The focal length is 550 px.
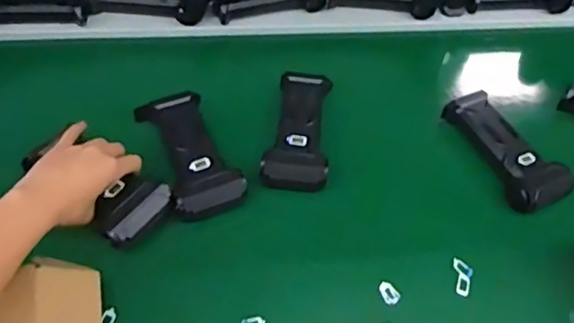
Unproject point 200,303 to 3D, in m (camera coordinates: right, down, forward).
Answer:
(-0.079, 0.128, 0.530)

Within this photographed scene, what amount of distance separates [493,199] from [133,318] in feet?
1.326

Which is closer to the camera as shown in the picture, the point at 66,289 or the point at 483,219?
the point at 66,289

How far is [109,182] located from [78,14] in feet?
1.010

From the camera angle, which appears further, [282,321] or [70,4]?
[70,4]

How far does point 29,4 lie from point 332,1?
409mm

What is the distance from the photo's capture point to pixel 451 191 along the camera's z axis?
2.139 ft

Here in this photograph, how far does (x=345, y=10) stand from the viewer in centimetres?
79.2

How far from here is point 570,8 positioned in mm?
822

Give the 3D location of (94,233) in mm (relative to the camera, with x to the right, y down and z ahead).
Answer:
(-189, 69, 563)

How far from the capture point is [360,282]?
540 millimetres

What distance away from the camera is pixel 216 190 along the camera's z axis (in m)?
0.574

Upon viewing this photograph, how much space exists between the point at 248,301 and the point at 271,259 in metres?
0.049

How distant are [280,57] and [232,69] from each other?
3.36 inches

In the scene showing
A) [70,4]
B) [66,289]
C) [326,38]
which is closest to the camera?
[66,289]

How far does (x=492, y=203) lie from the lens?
2.090ft

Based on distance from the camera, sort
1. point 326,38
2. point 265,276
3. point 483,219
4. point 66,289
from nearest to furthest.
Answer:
point 66,289 → point 265,276 → point 483,219 → point 326,38

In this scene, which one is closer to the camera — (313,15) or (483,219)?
(483,219)

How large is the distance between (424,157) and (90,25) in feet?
1.586

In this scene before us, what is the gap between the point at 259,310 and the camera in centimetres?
52.4

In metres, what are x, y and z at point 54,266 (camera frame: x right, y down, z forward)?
(-0.196, 0.087, 0.487)

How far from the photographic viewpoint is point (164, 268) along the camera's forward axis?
1.821 feet

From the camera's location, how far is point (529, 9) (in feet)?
2.688
